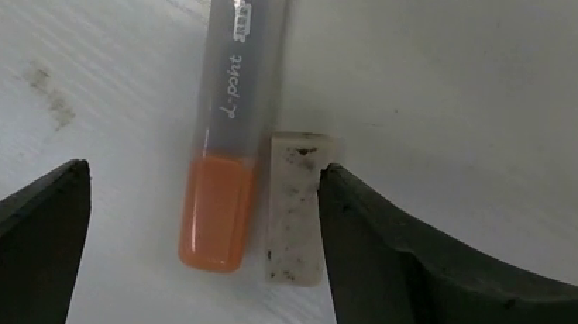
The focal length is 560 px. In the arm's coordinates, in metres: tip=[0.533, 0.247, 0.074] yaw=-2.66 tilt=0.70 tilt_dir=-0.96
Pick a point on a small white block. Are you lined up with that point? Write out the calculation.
Small white block: at (300, 155)
Where the gripper would land if lowered straight down: (220, 140)
Error right in the image ≈ 0.027 m
Error up in the image ≈ -0.005 m
Image right, in the arm's axes = (cos(yaw), sin(yaw)) = (cos(-2.66), sin(-2.66)) = (-0.886, -0.463)
Image up, in the arm's axes = (-sin(yaw), cos(yaw)) = (0.463, -0.886)
Move = error right * image right + error up * image up = 0.027 * (-0.886, -0.463) + (-0.005) * (0.463, -0.886) = (-0.026, -0.008) m
New position = tip + move = (0.533, 0.247) + (-0.026, -0.008) = (0.507, 0.239) m
Distance to move = sqrt((-0.026)^2 + (-0.008)^2) = 0.027 m
Lined up (within 0.02 m)? 0.027 >= 0.02, so no
